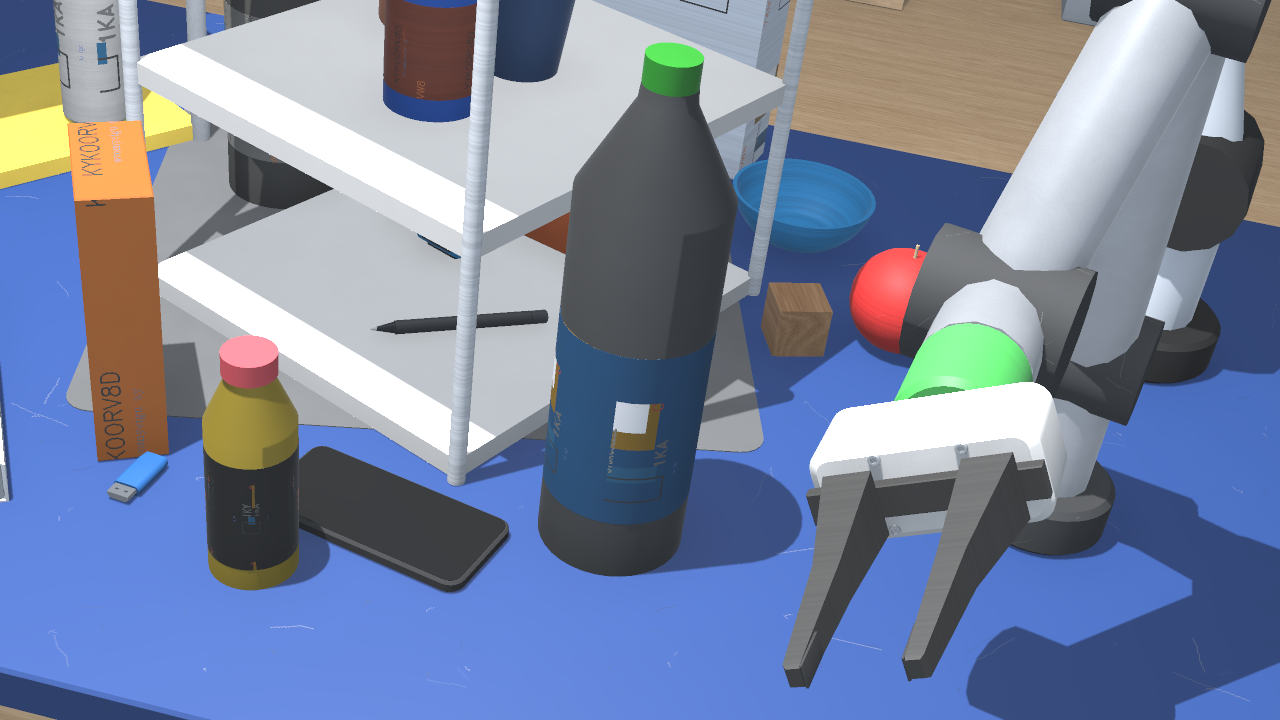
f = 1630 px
the cube at (x=796, y=319) distance from viewpoint - 115 centimetres
camera proximity the pen at (x=451, y=322) vs the bottle at (x=251, y=469) - the bottle
closer: the spot at (x=235, y=488) or the spot at (x=903, y=434) - the spot at (x=903, y=434)
depth at the box at (x=119, y=287) - 92 centimetres
camera depth of the spot at (x=293, y=198) - 125 centimetres
the spot at (x=789, y=160) camera depth - 134 centimetres
nearer of the spot at (x=150, y=160) and the spot at (x=129, y=469) - the spot at (x=129, y=469)
the spot at (x=1082, y=30) z-depth - 401 centimetres
